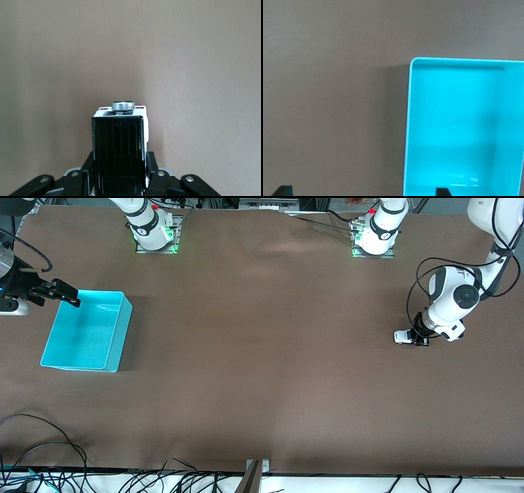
how far between the bin at (466, 133) and the spot at pixel (388, 9)
(in cm)
34.3 centimeters

depth from camera for the spot at pixel (337, 31)
(in cm)
54.6 centimeters

Estimate depth: the spot at pixel (508, 106). (in cm)
55.9 centimeters

Guess how far the spot at pixel (437, 17) is from the lens. (in cm)
55.2 centimeters

how far the spot at pixel (337, 31) from the spot at pixel (480, 7)
(in cm)
32.4 centimeters

depth from camera for the bin at (466, 133)
(in cm)
59.2 centimeters

Estimate the camera's range to the spot at pixel (480, 7). (in cm)
55.3 centimeters

Tell me how far into the scene the spot at pixel (388, 9) sits, measured from the camera. (in cm)
54.5 centimeters

